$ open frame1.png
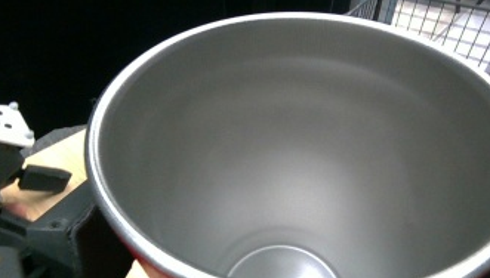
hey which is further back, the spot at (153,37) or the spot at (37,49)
The spot at (153,37)
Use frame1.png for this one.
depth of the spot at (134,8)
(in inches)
~44.0 in
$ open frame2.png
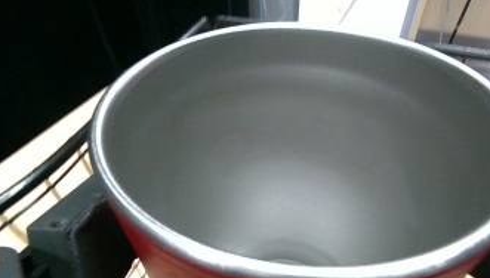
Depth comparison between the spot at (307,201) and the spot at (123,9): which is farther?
The spot at (123,9)
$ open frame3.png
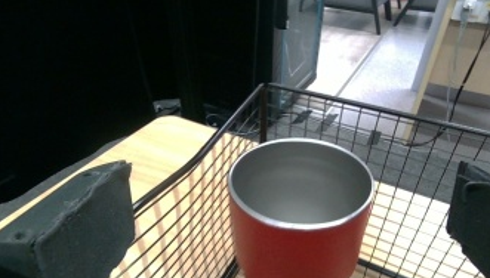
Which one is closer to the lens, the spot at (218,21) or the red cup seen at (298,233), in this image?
The red cup seen at (298,233)
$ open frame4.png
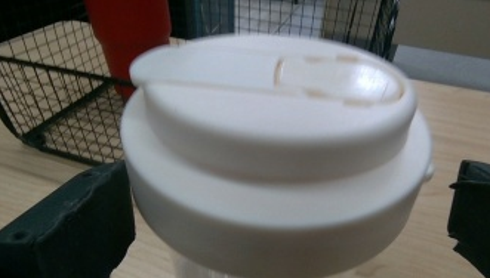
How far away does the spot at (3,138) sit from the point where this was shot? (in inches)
~13.8 in
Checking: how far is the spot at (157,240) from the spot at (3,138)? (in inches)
~8.9 in
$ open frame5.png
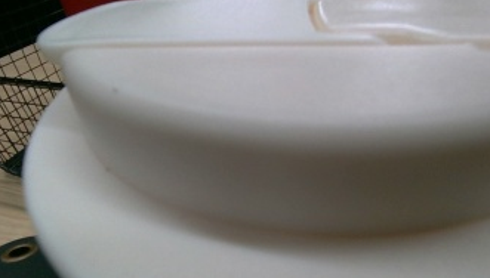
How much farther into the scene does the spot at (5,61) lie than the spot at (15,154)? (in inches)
~8.6 in
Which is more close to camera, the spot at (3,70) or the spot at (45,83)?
The spot at (45,83)
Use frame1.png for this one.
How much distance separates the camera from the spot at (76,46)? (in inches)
~42.3 in
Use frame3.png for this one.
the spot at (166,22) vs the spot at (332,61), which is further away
The spot at (332,61)
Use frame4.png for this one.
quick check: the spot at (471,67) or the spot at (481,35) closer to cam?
The spot at (481,35)
